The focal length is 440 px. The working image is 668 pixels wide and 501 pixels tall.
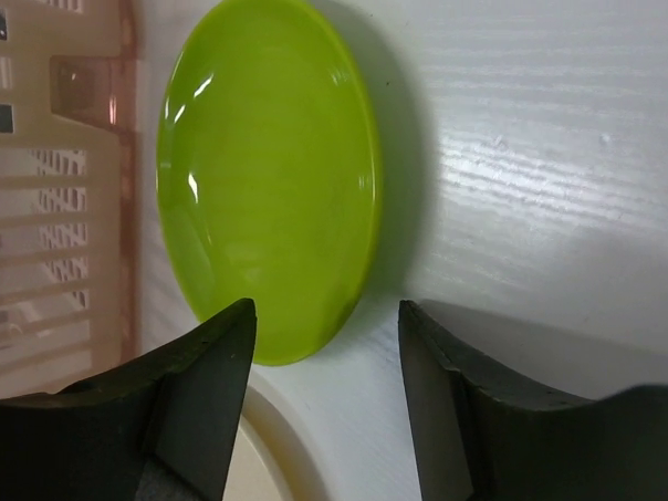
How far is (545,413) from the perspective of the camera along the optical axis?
41mm

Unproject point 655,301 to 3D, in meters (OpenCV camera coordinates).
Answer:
(0.075, 0.012, 0.099)

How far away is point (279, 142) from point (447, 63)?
7.7cm

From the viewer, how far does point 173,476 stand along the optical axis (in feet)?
0.254

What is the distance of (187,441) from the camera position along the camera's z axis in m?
0.084

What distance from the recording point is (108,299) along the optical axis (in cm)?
29.4

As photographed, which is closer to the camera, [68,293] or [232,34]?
[232,34]

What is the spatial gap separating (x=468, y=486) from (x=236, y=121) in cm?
17.5

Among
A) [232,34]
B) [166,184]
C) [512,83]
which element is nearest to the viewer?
[512,83]

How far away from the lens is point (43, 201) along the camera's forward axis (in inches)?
9.63

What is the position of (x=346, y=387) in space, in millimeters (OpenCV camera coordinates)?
(5, 55, 174)

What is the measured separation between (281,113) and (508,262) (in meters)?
0.106

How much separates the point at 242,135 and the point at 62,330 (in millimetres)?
183

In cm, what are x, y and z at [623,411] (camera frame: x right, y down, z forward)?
(2.3, 1.3, 3.4)

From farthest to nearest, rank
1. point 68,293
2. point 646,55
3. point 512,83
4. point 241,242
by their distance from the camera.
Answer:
point 68,293
point 241,242
point 512,83
point 646,55

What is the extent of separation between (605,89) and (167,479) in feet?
0.409

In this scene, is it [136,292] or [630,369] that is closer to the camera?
[630,369]

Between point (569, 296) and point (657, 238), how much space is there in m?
0.025

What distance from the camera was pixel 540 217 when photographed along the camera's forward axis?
11.5 cm

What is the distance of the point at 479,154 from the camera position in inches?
4.91

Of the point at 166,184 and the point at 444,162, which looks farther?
the point at 166,184

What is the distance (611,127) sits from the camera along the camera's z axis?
0.331 ft

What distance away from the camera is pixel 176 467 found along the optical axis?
3.10 inches
